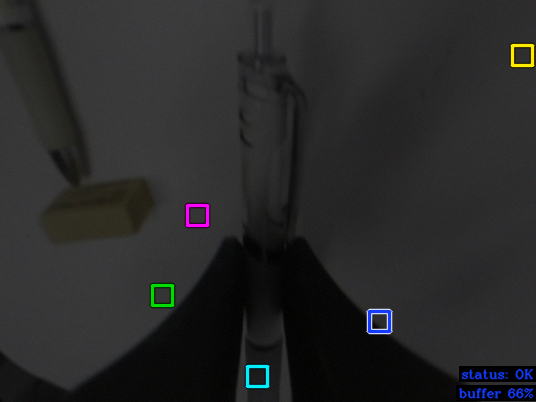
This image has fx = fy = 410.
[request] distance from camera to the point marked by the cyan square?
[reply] 125 mm
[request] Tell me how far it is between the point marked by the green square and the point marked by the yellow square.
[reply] 160 mm
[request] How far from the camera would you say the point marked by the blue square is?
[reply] 182 mm
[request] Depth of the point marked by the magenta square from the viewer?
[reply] 157 mm
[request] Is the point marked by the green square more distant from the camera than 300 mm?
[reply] no
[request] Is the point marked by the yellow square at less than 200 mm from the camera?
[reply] yes
